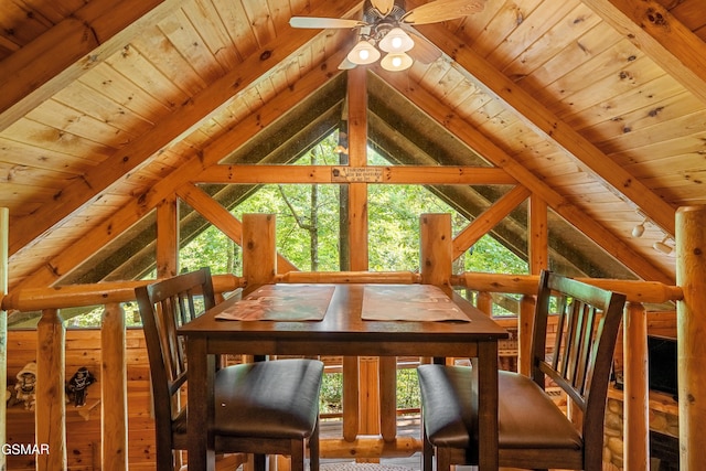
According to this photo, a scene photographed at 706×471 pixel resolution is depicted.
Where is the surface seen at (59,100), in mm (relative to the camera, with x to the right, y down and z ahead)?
(-1531, -701, 1948)

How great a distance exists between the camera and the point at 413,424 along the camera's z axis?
4.06 meters

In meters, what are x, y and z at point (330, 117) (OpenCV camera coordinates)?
(-0.24, -1.24, 3.94)

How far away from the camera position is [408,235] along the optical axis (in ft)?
12.7

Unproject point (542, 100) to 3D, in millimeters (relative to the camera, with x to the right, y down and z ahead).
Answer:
(1436, -1021, 2838)

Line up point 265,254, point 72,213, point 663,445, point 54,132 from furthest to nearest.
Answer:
point 663,445 → point 72,213 → point 54,132 → point 265,254

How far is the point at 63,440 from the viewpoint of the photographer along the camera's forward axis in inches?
52.6

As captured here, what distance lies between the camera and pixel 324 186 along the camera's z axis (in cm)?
391

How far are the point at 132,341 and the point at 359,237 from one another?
2.46 meters

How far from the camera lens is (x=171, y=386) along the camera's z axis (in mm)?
1062

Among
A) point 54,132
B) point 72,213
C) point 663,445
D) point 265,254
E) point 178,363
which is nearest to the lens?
point 178,363

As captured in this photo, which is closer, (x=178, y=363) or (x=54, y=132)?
(x=178, y=363)

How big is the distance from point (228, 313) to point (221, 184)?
10.0ft

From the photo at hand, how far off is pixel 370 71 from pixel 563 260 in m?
2.95

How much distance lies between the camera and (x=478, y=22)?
2.58 m

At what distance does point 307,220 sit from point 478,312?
2979 mm

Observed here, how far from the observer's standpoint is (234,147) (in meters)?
3.71

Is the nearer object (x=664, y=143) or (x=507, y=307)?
(x=664, y=143)

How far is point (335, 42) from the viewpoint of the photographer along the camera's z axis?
3494 millimetres

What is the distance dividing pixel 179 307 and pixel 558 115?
291 centimetres

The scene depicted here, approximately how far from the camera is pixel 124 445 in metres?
1.36

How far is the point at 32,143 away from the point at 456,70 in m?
3.02

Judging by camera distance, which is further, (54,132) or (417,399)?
(417,399)
